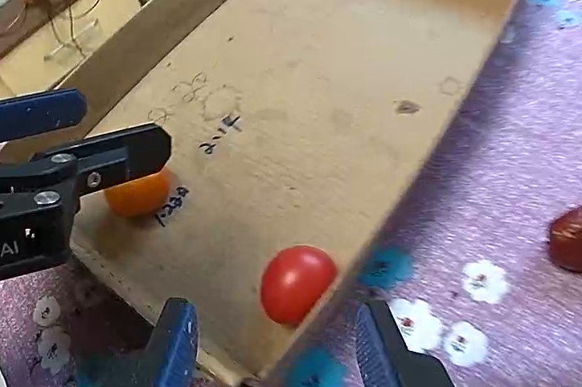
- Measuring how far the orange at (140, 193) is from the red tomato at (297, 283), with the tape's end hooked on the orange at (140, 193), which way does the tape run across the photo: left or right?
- right
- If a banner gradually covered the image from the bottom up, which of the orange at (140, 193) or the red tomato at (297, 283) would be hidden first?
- the red tomato
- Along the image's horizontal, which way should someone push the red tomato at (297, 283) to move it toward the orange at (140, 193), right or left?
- left
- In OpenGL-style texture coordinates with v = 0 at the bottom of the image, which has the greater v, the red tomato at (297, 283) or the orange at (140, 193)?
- the orange
